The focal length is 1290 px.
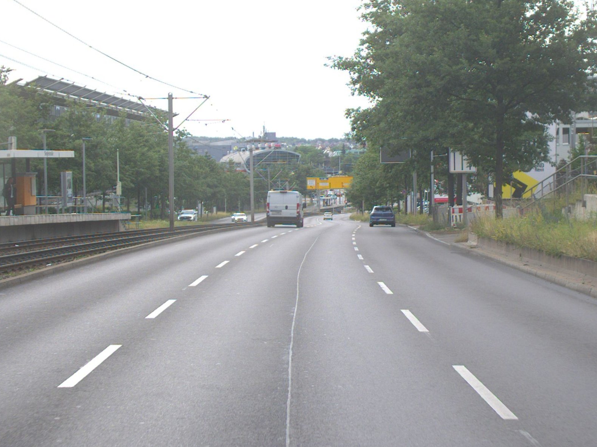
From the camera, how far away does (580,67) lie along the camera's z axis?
41054mm

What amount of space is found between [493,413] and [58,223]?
157 ft

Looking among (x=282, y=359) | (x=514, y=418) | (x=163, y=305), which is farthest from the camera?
(x=163, y=305)

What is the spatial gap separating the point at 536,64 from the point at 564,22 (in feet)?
6.33

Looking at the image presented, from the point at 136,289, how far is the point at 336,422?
44.9ft

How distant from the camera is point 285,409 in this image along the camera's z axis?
977cm

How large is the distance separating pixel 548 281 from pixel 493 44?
54.5 feet

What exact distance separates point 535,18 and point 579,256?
57.3 feet

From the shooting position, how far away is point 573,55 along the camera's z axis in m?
41.2

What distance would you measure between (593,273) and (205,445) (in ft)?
54.2

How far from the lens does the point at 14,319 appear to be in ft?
56.0

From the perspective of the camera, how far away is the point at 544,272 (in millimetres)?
27012

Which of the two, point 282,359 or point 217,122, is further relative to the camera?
point 217,122

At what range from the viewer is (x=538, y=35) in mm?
41946

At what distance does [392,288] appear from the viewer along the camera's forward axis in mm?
23694

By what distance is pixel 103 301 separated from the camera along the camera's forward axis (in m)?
20.0

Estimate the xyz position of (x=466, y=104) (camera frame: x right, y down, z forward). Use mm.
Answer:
(6157, -4376, 47485)

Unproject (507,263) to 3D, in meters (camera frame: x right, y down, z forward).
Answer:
(5.12, 0.99, 31.58)

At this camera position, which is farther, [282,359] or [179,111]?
[179,111]

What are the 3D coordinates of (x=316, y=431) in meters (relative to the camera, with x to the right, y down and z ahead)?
(0.13, 1.42, 8.88)

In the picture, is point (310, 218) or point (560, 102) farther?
point (310, 218)

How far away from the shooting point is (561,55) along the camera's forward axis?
135 ft

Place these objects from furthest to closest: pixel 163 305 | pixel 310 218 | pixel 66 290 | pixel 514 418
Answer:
pixel 310 218 > pixel 66 290 > pixel 163 305 > pixel 514 418
